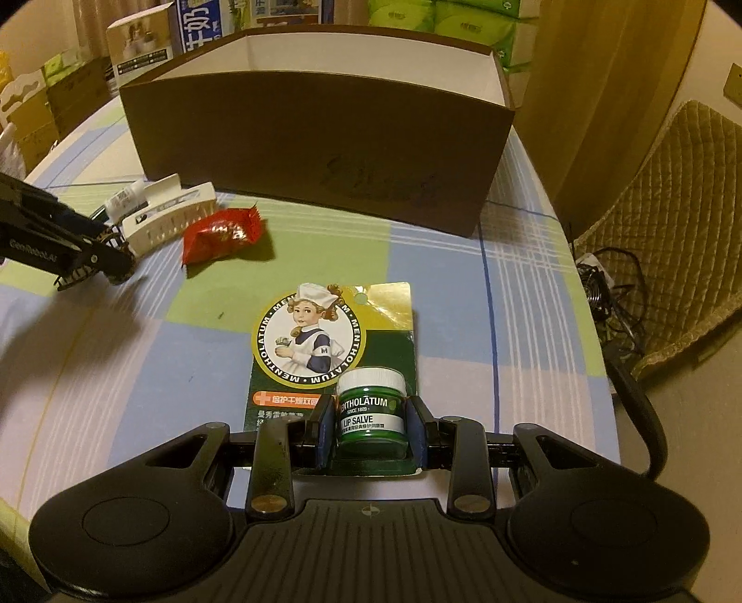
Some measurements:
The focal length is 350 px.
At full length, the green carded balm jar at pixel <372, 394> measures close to 37 mm.
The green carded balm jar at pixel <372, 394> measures 26 mm across.
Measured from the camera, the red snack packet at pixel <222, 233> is 231 mm away.
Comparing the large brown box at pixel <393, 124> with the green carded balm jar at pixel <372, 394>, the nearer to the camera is the green carded balm jar.
